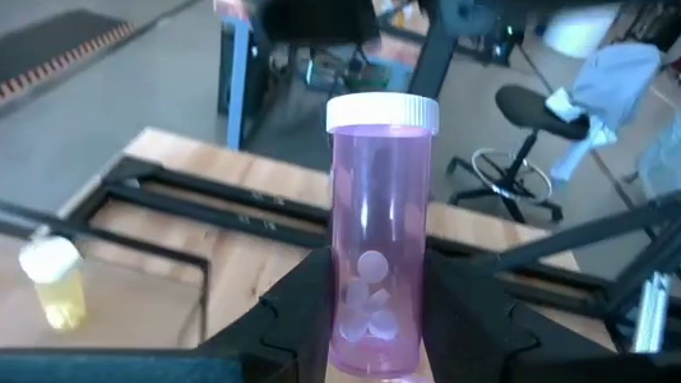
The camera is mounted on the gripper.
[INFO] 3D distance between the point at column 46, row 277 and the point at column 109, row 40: 307 centimeters
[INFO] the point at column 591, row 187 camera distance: 256 centimeters
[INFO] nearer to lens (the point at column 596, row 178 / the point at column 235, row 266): the point at column 235, row 266
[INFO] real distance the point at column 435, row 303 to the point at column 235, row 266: 47 centimeters
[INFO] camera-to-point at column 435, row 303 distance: 9 centimeters
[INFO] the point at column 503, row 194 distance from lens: 211 centimeters
